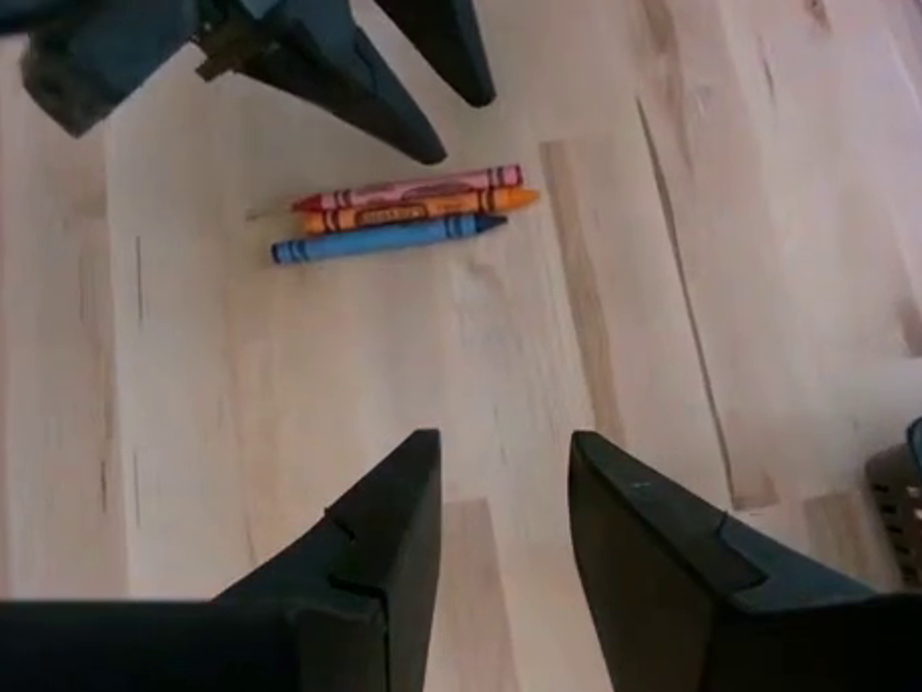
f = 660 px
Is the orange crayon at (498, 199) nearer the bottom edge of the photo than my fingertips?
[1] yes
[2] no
2
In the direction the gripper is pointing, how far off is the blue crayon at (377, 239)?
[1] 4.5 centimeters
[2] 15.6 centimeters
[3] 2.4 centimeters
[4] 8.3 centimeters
2
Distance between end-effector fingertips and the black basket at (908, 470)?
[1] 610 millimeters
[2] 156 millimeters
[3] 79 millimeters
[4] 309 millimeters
2
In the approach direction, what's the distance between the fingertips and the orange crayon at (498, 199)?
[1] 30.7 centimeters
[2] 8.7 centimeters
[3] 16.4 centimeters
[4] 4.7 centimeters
3
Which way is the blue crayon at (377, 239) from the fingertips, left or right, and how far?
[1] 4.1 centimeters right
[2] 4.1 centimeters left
2
